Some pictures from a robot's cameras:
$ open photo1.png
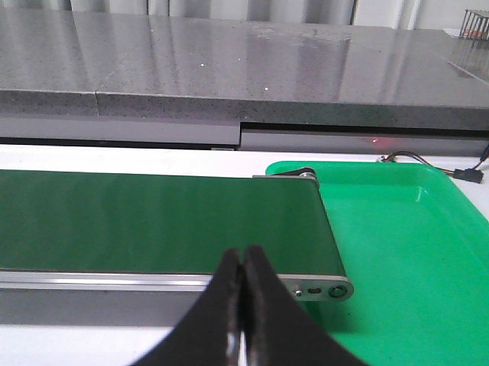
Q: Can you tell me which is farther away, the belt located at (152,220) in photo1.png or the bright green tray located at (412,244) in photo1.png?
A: bright green tray
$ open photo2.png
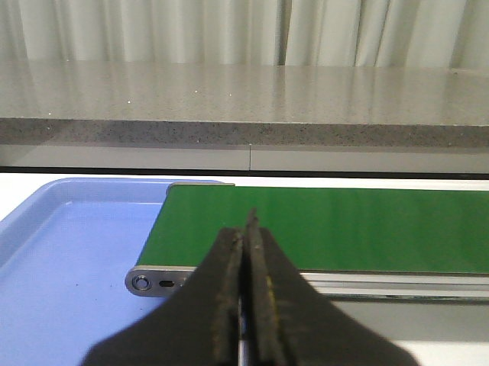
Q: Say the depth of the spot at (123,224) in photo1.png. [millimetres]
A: 365
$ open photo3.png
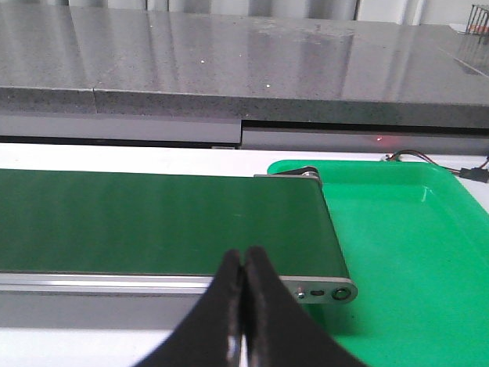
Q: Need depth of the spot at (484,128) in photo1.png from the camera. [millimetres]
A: 615
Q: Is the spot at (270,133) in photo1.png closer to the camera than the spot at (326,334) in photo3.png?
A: no
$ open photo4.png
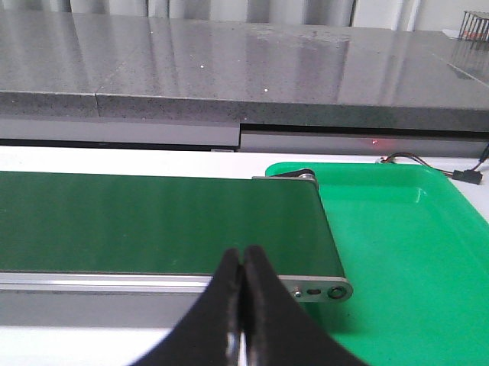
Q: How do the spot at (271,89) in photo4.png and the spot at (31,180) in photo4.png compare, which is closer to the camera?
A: spot at (31,180) in photo4.png
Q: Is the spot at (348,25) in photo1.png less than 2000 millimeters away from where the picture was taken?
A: yes
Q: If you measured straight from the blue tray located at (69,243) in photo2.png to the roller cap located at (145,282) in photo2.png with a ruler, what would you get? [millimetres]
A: 188
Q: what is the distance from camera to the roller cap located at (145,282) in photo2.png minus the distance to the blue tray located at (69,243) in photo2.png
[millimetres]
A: -140
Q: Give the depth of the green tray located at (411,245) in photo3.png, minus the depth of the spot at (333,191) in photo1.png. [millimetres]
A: -82
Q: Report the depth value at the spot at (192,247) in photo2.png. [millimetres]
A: 333
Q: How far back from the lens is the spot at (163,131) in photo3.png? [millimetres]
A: 608
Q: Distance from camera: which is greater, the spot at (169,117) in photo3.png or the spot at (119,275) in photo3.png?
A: spot at (169,117) in photo3.png
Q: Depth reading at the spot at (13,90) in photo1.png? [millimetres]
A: 565
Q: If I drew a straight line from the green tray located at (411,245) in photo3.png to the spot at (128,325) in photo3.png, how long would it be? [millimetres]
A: 324
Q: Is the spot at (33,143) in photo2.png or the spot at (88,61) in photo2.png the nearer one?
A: spot at (33,143) in photo2.png
